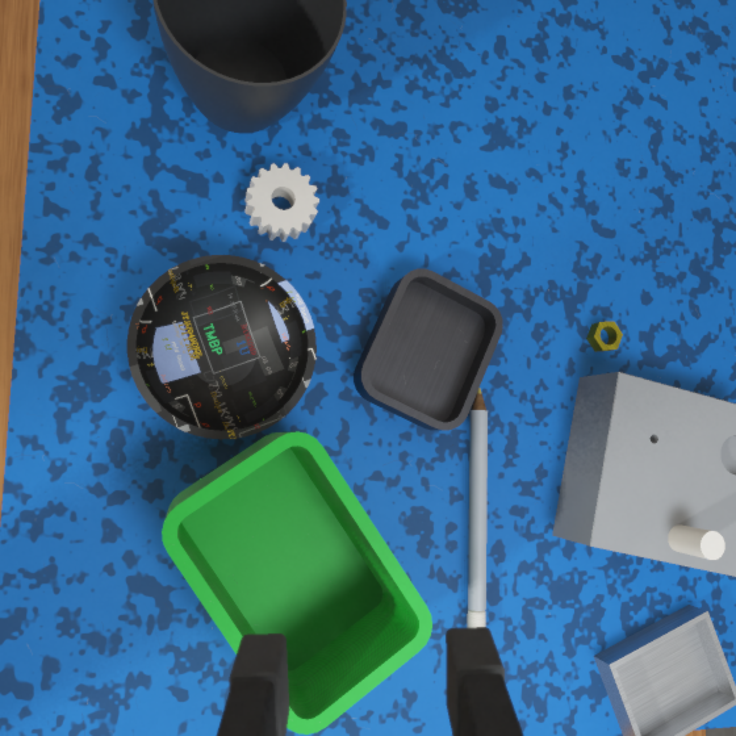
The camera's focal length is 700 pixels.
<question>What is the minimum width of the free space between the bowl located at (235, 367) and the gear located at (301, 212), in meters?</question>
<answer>0.02</answer>
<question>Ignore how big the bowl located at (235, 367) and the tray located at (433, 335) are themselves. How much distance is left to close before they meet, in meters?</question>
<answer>0.03</answer>
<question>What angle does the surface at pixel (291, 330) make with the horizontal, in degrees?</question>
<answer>53</answer>
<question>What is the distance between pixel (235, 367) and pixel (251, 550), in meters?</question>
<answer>0.09</answer>
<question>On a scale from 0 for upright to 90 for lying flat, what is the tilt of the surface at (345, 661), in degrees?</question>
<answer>0</answer>
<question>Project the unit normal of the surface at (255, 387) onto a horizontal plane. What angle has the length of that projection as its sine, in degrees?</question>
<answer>34</answer>
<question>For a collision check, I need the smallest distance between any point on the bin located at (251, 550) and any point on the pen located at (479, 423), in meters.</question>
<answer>0.04</answer>
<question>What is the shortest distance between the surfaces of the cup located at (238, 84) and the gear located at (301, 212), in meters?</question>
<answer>0.02</answer>
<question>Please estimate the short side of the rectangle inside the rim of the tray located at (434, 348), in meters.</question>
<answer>0.05</answer>
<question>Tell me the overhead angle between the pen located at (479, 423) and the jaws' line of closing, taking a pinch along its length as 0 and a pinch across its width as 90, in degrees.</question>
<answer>87</answer>
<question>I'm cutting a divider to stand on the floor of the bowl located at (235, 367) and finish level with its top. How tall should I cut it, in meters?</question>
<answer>0.03</answer>
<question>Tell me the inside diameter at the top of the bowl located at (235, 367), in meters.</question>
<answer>0.08</answer>
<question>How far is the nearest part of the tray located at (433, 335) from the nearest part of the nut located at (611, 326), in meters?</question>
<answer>0.06</answer>
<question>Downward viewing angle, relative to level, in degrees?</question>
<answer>75</answer>
